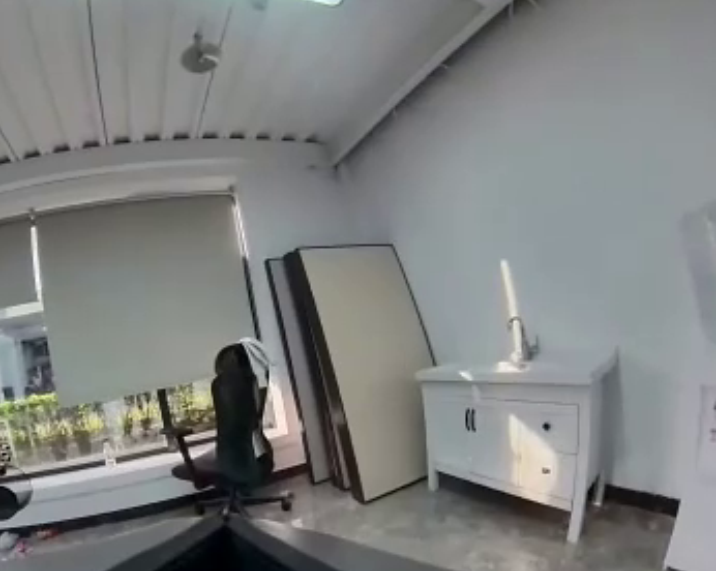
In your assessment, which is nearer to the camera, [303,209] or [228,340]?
[228,340]

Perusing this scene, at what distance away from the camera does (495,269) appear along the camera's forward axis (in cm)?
219.7

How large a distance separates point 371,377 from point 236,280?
4.669 ft

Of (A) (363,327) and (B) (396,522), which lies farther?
(A) (363,327)

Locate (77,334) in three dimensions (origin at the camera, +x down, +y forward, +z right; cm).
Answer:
(27.1, 171.8, -207.9)

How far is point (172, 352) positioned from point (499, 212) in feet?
8.37

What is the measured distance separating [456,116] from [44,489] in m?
4.01

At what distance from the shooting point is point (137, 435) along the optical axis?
184.7 centimetres

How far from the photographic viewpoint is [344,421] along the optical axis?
1989mm

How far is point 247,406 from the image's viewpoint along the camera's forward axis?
1571mm

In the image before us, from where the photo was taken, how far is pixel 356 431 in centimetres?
197.9

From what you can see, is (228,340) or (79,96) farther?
(228,340)

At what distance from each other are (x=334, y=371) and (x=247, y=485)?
0.94 meters

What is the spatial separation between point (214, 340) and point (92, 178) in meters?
1.72

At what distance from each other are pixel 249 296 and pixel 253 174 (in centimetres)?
112.9

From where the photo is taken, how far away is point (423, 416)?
231.1 cm

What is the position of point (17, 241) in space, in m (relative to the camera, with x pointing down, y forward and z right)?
(-0.571, 1.588, -2.607)

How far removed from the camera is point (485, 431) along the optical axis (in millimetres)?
1693

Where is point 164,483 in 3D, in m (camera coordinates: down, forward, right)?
(1.430, 1.660, -1.327)

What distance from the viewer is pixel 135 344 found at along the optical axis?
1977 millimetres

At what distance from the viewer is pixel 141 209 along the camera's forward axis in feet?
7.48
